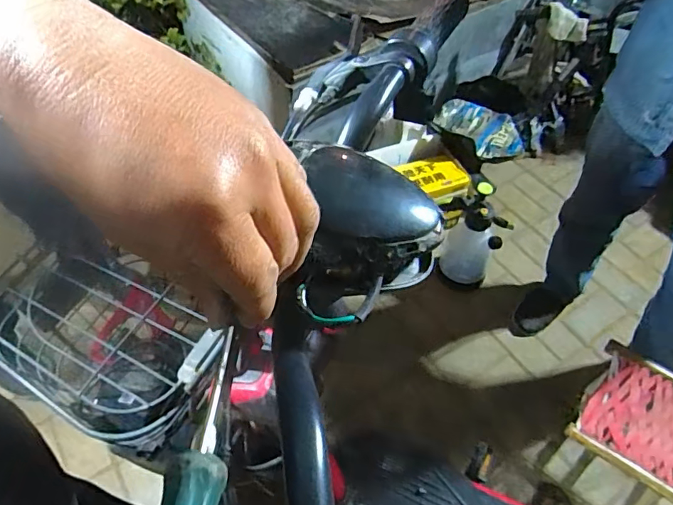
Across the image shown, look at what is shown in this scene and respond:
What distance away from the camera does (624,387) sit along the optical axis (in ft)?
3.254

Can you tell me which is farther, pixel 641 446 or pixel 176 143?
pixel 641 446

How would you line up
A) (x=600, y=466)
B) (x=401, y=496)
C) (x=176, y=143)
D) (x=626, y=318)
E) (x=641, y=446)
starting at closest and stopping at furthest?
1. (x=176, y=143)
2. (x=401, y=496)
3. (x=641, y=446)
4. (x=600, y=466)
5. (x=626, y=318)

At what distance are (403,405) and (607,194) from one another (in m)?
0.681

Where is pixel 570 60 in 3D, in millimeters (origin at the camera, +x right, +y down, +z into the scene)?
(750, -616, 1602)

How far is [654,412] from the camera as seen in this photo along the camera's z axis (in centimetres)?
96.2

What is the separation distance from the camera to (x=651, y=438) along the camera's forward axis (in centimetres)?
93.0

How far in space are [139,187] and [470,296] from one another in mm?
1346

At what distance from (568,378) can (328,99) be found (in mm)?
1134

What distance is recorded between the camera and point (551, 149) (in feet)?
5.847

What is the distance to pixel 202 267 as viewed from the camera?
6.95 inches

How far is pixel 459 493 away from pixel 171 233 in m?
0.810

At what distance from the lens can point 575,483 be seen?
1116 mm

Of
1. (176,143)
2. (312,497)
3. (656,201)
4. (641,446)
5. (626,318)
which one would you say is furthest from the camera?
(656,201)

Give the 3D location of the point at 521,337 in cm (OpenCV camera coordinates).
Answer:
(49.8, 22.9, 134.5)

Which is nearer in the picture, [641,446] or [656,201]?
[641,446]

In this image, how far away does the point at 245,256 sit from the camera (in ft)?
0.575

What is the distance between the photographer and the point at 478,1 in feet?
5.323

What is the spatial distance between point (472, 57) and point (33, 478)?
5.739 ft

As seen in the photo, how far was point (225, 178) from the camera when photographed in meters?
0.160

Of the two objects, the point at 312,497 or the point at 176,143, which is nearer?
the point at 176,143

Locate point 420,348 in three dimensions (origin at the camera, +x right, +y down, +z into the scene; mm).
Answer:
(221, 255, 1320)

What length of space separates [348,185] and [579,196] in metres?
0.975
